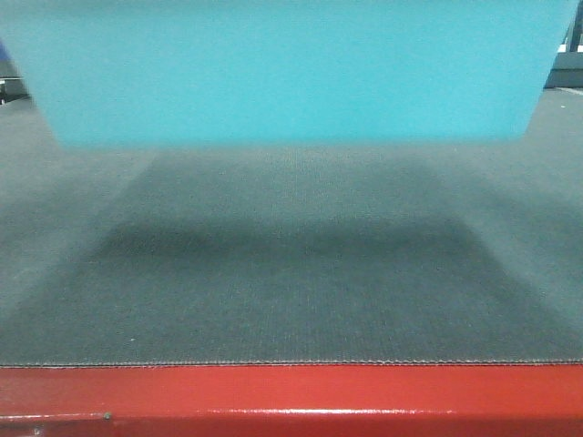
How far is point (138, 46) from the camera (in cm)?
25.0
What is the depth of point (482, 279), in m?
0.331
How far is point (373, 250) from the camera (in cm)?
37.3
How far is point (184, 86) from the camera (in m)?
0.263
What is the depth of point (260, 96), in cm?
26.5
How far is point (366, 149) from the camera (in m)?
0.652
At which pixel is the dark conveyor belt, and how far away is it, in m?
(429, 252), 0.372 m
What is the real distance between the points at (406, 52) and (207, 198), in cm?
30.4
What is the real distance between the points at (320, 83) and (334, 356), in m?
0.157
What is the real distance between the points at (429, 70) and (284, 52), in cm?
8.1
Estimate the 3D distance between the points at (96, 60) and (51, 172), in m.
0.375
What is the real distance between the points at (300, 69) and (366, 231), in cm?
19.4
